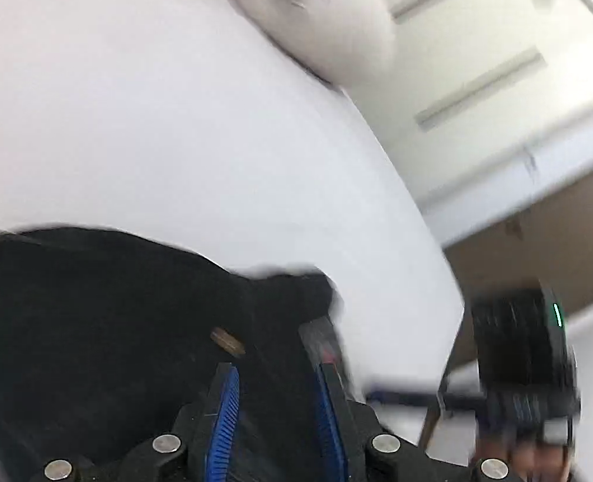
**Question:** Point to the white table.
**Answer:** (51, 109)

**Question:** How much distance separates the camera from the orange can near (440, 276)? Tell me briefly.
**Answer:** I can't tell, because I don't see any orange can.

